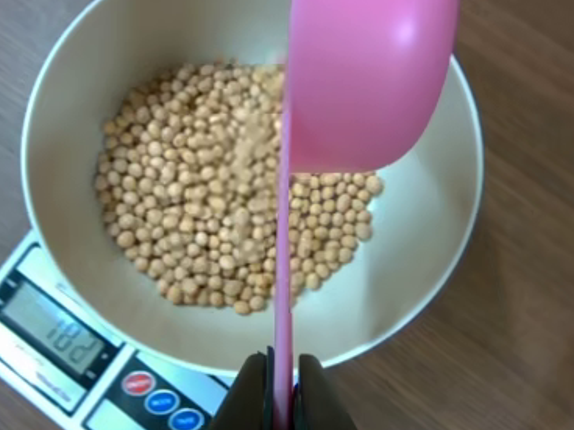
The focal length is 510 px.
Q1. left or right to line up w/ the scale at (64,327)?
A1. Left.

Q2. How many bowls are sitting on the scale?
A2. One bowl.

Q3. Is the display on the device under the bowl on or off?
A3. The display is on and showing digits.

Q4. How much more forward travel do the fingers need to be level with the scale at (64,327) in inches?
A4. 4.8 in.

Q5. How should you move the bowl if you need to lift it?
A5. Keep it level so nothing spills.

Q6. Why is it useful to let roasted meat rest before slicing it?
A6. Resting helps the meat hold on to its juices when it is cut.

